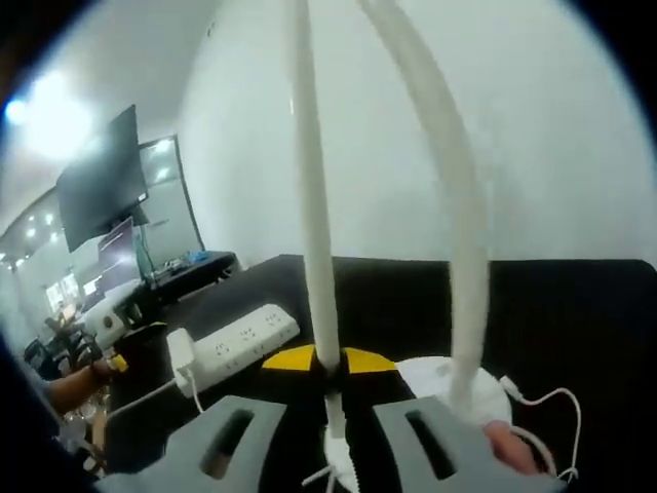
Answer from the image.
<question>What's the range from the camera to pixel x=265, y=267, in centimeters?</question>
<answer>That's 75.2 centimeters.</answer>
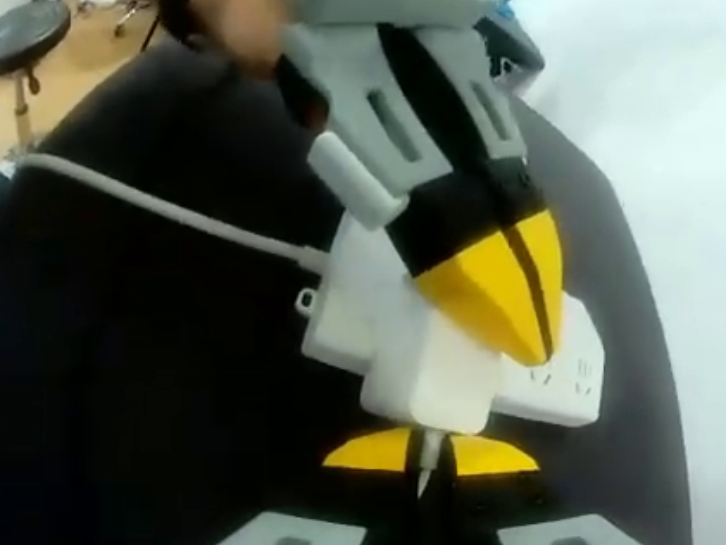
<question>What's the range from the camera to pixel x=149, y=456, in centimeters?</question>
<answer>That's 11.8 centimeters.</answer>
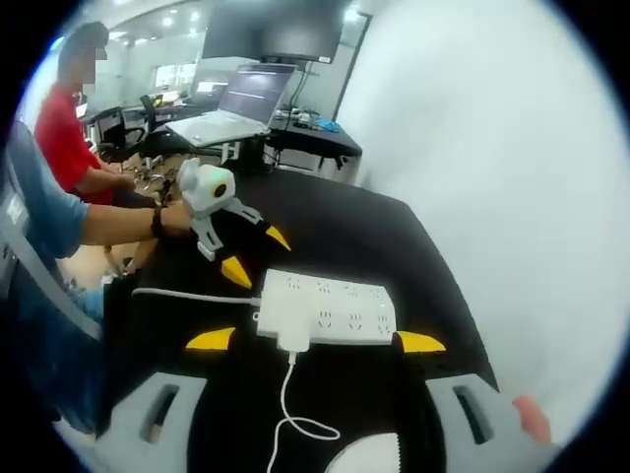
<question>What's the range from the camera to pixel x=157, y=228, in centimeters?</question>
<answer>That's 27.2 centimeters.</answer>
